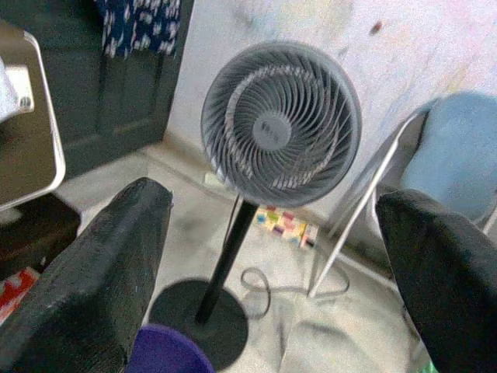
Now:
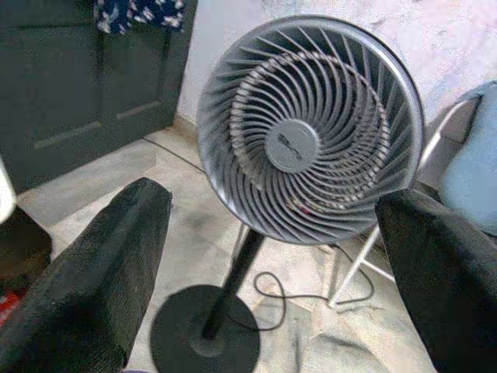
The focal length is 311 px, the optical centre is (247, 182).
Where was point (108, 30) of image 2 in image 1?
[114, 53]
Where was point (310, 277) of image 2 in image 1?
[291, 272]
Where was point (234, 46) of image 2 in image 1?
[230, 60]
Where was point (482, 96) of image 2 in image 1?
[429, 111]
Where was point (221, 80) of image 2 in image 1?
[220, 85]
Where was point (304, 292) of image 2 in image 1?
[287, 285]
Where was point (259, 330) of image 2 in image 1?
[247, 317]
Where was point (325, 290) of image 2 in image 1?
[306, 284]
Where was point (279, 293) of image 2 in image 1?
[265, 286]
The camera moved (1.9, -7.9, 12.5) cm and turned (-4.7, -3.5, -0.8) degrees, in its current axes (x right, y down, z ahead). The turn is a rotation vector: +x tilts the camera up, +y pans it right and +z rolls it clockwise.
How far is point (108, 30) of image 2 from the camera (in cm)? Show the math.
Same point in image 1: (114, 53)
Lens distortion: small
With the camera's turn undone = (114, 53) rotated by (4.7, 3.5, 0.8) degrees = (133, 24)
Disparity in x = 133 − 108 = 25 px
Pixels from centre = 133 − 247 = -114 px
Depth = (focal length × move right − pixels from centre × move ahead) / disparity = (311 × 1.9 − (-114) × 12.5) / 25 = (590.9 − (-1425)) / 25 = 2015.9 / 25 = 80.6 cm
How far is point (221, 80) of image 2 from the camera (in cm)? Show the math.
Same point in image 1: (220, 85)
Lens distortion: small
With the camera's turn undone = (220, 85) rotated by (4.7, 3.5, 0.8) degrees = (240, 56)
Disparity in y = 56 − 80 = -24 px
Pixels from centre = 56 − 182 = -126 px
Depth = (focal length × move down − pixels from centre × move ahead) / disparity = (311 × (-7.9) − (-126) × 12.5) / (-24) = (-2456.9 − (-1575)) / (-24) = -881.9 / (-24) = 36.7 cm
